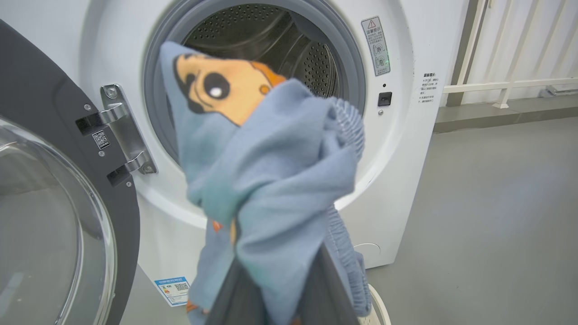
Operator: How far back from the lens is pixel (x=194, y=31)? No need to be exact. Reply in plain English.
Robot: 28 centimetres or so.
Operator: How far back from the lens is pixel (x=391, y=156)? No need to be exact. Reply in plain English.
Robot: 39 centimetres or so.
Operator: How far back from the lens is pixel (x=478, y=12)? No need to be exact. Reply in plain English.
Robot: 113 centimetres or so.
Operator: How far back from the lens is pixel (x=58, y=25)? No need to be exact. Reply in plain English.
Robot: 22 centimetres or so.
Operator: How far back from the lens is pixel (x=147, y=100)? No need to be exact. Reply in plain English.
Robot: 29 centimetres or so.
Operator: How far back from the lens is pixel (x=537, y=147)? No need to be exact. Reply in plain English.
Robot: 104 centimetres or so.
Operator: What's the 3D distance pixel (x=478, y=12) to pixel (x=537, y=147)? No need to be exact. Reply in plain English.
Robot: They're about 77 centimetres apart.
Operator: What's the distance from my viewpoint to pixel (x=435, y=167)? No need to be exact. Reply in plain English.
Robot: About 98 centimetres from the camera.
